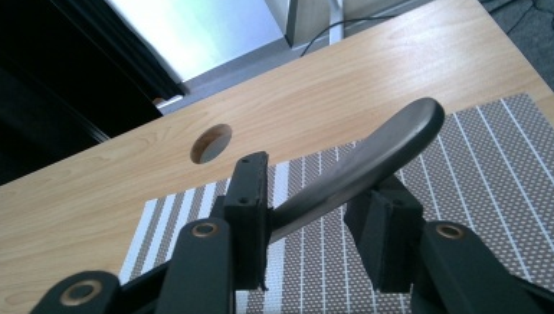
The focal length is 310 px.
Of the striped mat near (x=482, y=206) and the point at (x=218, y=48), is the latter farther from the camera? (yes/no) yes
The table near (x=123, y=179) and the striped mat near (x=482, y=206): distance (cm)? 33.2cm
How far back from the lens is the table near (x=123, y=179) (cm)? 34.4cm
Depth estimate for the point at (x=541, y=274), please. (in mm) 121mm
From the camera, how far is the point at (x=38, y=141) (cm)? 133.9cm
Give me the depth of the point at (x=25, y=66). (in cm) 124.1cm
